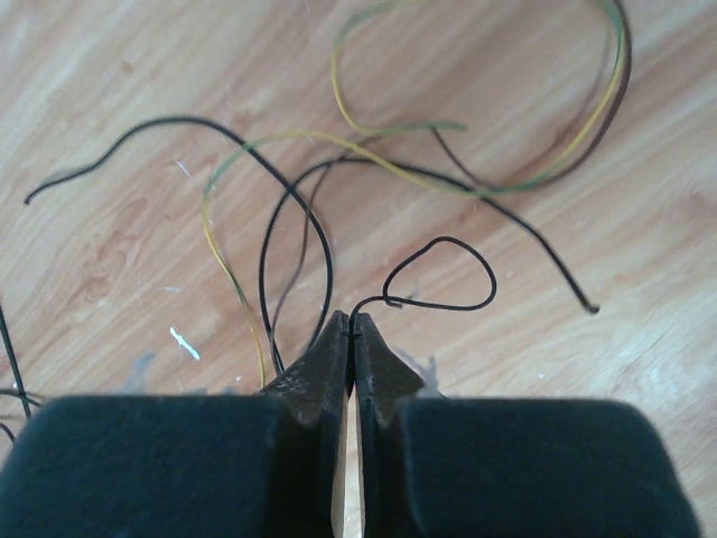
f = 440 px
Question: Report the depth value at the spot at <295, 189>. Report lengths in millimetres.
Answer: 228

Question: In terms of distance from the camera, does the spot at <131, 156> exceed the spot at <373, 389>?
Answer: Yes

Question: is the spot at <499, 169> more distant from the lens than the spot at <229, 303>
Answer: No

Question: Quick check: how far is the spot at <131, 156> from the spot at <569, 29> in millimetres?
Answer: 240

Question: From where this photo was taken, how far away is the spot at <355, 494> in millimetres?
Answer: 236

Question: The spot at <569, 29> is how far from the camera in millimetres?
Answer: 182

